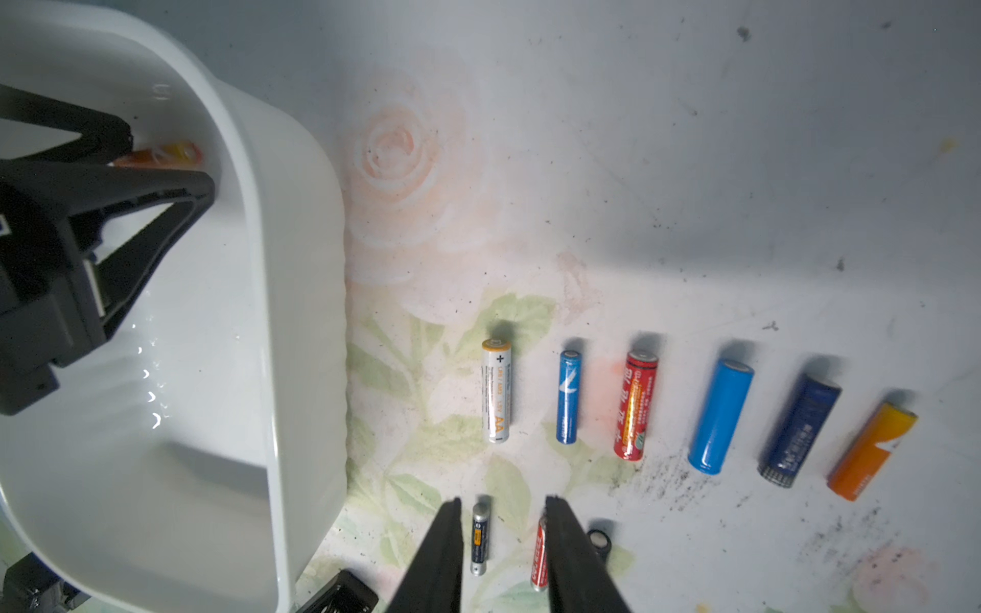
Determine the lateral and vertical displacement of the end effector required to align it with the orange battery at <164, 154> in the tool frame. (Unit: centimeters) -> left: 16.4 cm, then up: 7.9 cm
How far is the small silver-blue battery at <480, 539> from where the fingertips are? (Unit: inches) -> 5.0 in
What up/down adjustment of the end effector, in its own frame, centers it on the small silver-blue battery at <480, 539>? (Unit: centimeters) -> down: 10.9 cm
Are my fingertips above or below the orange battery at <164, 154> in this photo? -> below
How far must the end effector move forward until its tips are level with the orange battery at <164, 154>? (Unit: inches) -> 4.7 in
